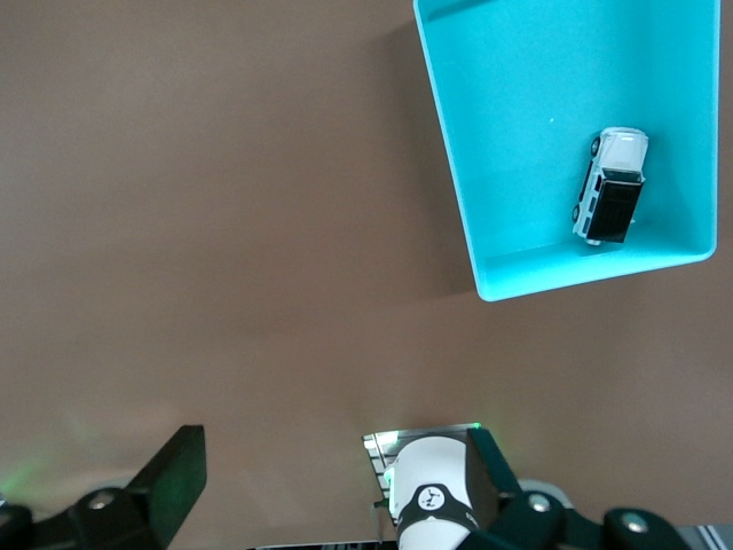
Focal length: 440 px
### How much greater is the camera distance to the point at <298, 496> than to the point at <81, 171>?
Approx. 221 mm

### Say how far the point at <712, 26> is from the point at <102, 414>.
Approx. 1005 mm

### Quick one: the point at <102, 414> or the point at <712, 26>, which is farther out from the camera?
The point at <102, 414>

